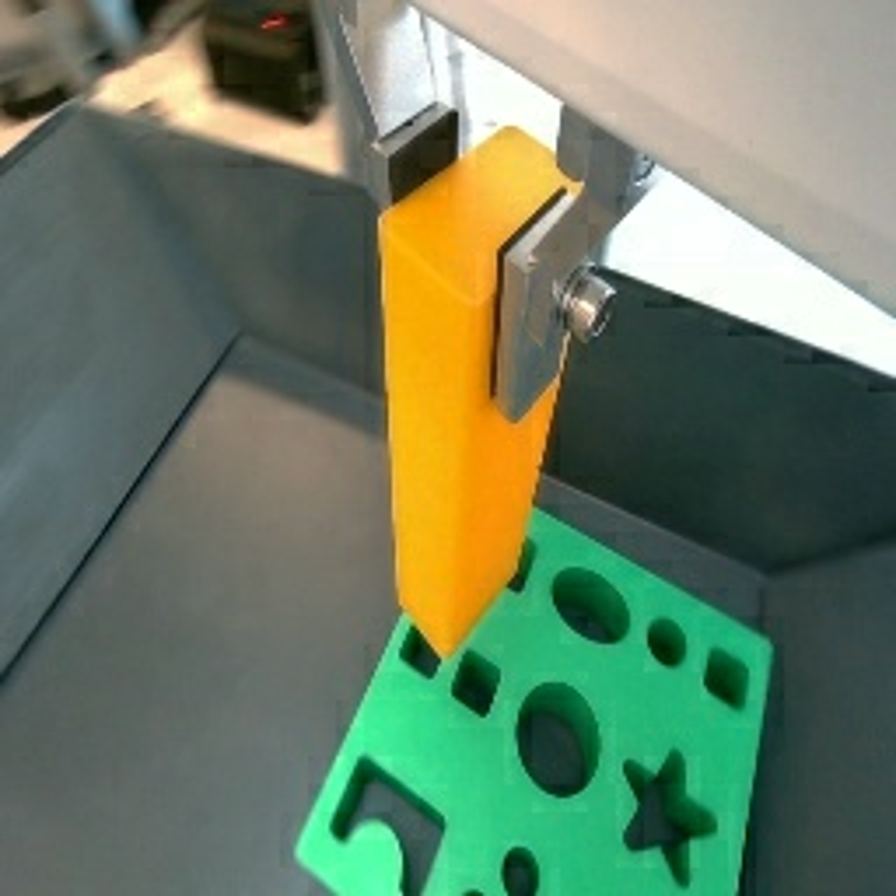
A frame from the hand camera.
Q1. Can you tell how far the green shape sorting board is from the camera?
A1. 348 mm

